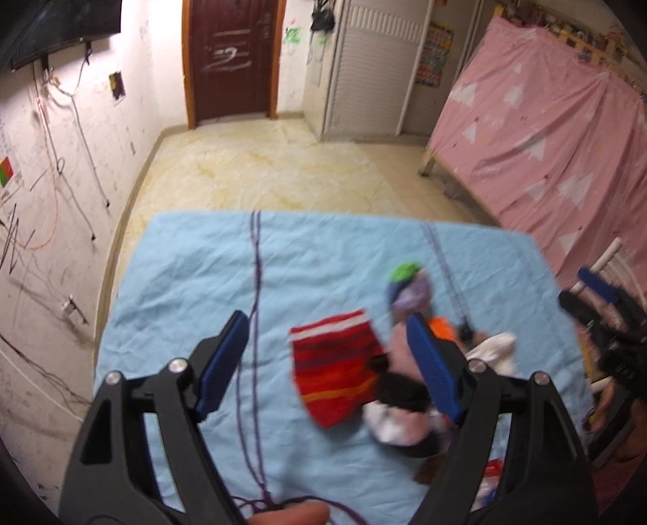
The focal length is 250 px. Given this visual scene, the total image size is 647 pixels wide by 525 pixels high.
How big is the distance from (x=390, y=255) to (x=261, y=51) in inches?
94.25

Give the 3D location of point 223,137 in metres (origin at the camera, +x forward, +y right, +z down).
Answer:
(1.885, -0.909, -1.040)

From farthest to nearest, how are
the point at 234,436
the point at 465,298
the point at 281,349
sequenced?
1. the point at 465,298
2. the point at 281,349
3. the point at 234,436

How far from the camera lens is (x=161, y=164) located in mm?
1563

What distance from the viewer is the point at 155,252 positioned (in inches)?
8.37

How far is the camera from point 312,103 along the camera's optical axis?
76.10 inches

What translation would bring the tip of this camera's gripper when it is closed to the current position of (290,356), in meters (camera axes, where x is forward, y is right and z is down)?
(0.048, -0.027, 0.043)

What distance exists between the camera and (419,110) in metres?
1.99

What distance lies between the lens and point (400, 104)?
6.125 ft

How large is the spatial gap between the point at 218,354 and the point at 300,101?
2629 millimetres

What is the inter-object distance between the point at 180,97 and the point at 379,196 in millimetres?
2024

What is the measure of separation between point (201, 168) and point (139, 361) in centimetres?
175.7

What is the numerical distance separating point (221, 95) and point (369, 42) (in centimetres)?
141.6

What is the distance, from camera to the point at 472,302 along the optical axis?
0.769ft

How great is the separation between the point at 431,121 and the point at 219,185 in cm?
209.7

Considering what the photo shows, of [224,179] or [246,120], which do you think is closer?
[224,179]

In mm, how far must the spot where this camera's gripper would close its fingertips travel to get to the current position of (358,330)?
51

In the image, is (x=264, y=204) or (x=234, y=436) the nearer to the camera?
(x=234, y=436)

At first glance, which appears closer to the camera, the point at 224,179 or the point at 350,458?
the point at 350,458

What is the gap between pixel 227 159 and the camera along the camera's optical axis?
5.455 ft

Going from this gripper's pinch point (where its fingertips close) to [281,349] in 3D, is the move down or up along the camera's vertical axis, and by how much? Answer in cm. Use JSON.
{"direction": "down", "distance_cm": 3.8}

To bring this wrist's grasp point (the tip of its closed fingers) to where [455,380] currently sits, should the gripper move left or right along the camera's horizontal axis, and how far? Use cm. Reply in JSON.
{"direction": "right", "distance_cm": 4.3}

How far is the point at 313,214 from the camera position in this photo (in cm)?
27.8

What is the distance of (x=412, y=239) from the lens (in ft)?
0.91

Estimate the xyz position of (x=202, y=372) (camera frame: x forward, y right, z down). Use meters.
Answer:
(0.068, -0.041, 0.039)

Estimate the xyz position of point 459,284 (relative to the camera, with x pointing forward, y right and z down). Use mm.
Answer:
(248, 147, 32)

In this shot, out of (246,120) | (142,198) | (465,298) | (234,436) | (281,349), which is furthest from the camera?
(246,120)
